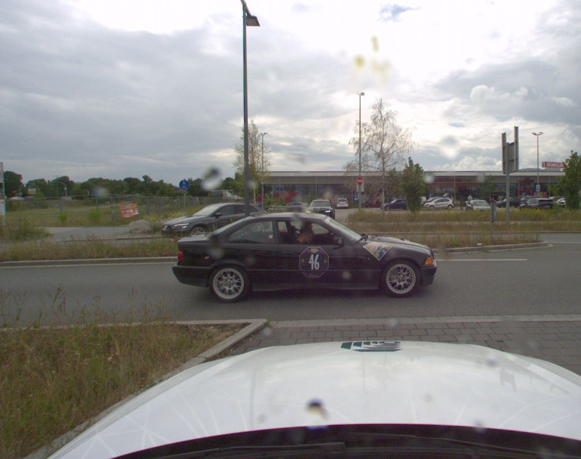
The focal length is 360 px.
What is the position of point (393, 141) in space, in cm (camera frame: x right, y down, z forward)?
(723, -605, 2419)

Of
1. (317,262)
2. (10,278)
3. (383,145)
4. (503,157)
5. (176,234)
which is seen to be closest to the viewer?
(317,262)

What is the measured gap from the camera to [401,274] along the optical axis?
5.79 meters

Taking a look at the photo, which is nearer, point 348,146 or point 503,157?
point 503,157

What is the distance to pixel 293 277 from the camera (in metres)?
5.84

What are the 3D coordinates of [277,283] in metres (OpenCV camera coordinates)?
(-0.15, 0.82, 5.92)

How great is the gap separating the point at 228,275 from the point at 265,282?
0.61 m

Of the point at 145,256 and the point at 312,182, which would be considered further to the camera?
the point at 312,182

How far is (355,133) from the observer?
2465 centimetres

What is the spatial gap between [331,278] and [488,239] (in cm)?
662

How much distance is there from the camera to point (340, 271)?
5748 mm

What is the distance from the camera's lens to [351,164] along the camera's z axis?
23.6 metres

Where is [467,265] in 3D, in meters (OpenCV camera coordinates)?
(3.97, 0.82, 7.62)

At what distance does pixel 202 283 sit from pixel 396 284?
10.1 ft

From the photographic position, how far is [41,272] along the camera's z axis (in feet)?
31.3

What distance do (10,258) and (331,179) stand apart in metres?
60.4

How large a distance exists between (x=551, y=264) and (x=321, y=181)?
6227 centimetres

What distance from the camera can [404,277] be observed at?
561 cm

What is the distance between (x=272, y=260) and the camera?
5.90 metres

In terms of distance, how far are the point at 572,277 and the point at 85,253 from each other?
11619 millimetres

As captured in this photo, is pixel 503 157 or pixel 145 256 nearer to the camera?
pixel 145 256

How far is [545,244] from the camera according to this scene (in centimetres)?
979

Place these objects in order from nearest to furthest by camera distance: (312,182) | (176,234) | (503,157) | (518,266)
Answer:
(518,266), (176,234), (503,157), (312,182)
